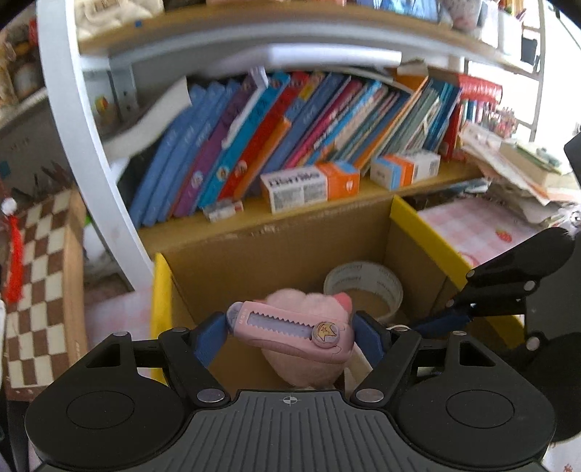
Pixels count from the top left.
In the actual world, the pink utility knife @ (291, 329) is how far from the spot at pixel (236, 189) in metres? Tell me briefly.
Just about 0.297 meters.
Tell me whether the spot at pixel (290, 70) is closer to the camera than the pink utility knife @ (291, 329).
No.
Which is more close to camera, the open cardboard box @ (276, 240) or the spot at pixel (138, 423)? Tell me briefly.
I'd say the spot at pixel (138, 423).
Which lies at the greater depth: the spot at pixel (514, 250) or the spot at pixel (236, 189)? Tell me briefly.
My answer is the spot at pixel (236, 189).
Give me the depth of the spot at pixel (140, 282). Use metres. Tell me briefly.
About 0.332 meters from the camera.
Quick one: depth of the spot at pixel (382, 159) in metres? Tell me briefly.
It's 0.428 meters away.
